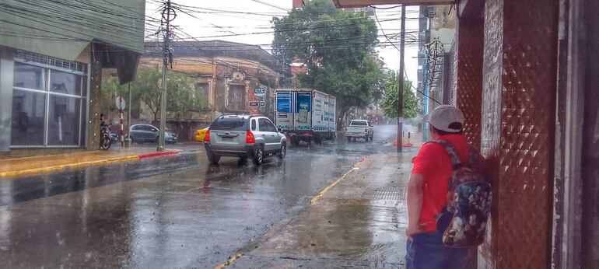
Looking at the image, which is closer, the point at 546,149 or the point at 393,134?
the point at 546,149

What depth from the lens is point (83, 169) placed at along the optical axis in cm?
1487

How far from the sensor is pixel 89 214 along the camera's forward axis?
7887 millimetres

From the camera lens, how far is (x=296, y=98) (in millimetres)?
30219

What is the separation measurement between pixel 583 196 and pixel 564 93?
620mm

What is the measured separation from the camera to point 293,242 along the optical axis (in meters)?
6.10

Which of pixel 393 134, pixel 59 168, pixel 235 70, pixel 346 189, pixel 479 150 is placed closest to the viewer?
pixel 479 150

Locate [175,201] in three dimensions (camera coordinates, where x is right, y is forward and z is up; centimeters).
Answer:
(-231, 933, -125)

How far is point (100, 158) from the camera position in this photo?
17562 millimetres

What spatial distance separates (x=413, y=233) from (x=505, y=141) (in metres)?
0.89

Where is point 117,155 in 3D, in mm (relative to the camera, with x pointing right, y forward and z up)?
(-7077, 19469, -800)

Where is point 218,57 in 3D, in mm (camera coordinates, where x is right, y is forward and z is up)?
(-6935, 42812, 6603)

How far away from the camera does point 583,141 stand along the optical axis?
2.86m

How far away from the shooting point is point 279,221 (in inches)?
311

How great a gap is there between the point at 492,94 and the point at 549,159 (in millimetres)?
678

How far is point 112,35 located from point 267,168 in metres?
9.25

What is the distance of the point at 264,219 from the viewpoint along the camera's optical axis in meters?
8.00

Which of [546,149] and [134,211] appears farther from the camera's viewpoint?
[134,211]

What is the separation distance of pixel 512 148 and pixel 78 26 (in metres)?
18.7

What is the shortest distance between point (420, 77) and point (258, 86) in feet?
103

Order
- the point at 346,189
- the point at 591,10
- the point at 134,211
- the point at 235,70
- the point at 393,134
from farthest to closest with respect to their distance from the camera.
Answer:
the point at 393,134 → the point at 235,70 → the point at 346,189 → the point at 134,211 → the point at 591,10

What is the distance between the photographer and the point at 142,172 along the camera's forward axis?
14.3 metres
